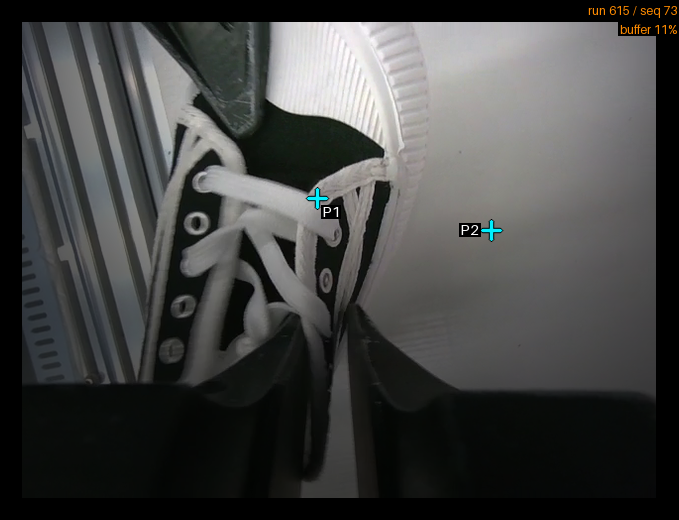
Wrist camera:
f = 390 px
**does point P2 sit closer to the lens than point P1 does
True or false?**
false

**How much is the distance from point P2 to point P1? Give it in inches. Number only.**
7.1

